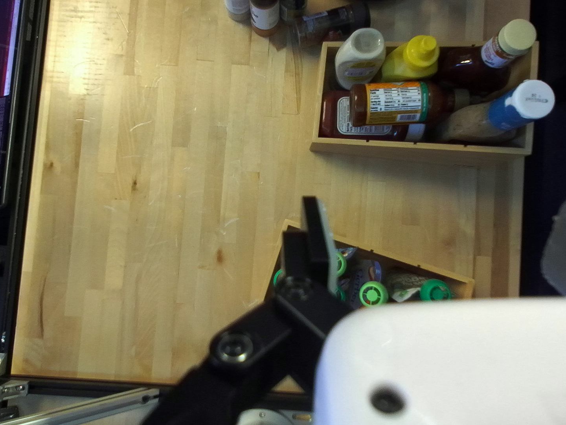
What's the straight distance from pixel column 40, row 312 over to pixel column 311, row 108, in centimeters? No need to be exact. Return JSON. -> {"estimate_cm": 52}
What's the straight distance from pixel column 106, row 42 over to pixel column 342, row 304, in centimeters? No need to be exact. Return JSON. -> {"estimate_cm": 68}
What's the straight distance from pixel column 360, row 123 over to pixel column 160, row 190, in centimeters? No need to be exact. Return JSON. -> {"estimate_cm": 32}
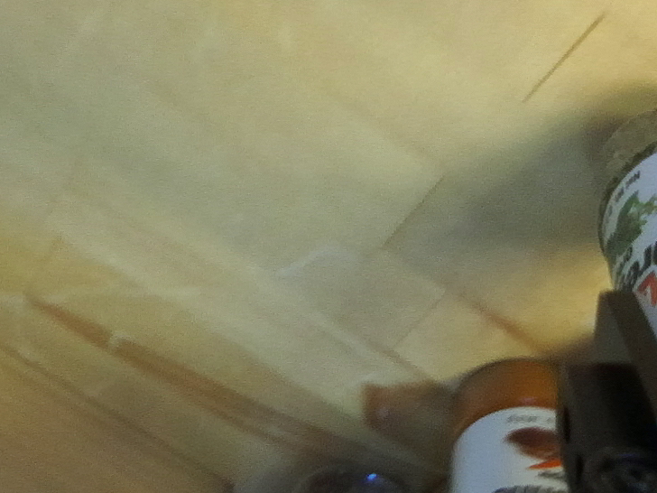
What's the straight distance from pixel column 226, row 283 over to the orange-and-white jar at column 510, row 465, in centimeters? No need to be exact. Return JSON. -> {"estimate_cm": 10}
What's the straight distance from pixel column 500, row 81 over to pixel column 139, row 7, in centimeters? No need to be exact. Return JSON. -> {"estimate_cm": 9}
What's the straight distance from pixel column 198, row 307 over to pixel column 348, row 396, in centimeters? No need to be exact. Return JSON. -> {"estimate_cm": 5}
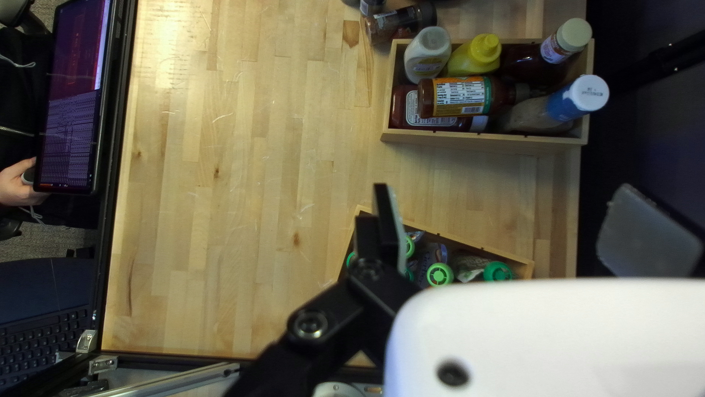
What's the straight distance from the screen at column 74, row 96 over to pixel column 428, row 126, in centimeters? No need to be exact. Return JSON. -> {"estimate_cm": 61}
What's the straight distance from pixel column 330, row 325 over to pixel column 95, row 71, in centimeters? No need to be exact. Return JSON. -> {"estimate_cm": 73}
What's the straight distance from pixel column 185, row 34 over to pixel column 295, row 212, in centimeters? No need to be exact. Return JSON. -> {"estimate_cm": 36}
